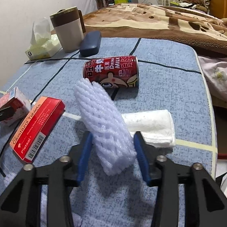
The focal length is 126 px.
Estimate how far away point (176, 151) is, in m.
0.127
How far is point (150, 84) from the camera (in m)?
0.204
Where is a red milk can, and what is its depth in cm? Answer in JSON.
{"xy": [111, 69], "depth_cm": 18.0}
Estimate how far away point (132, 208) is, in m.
0.098
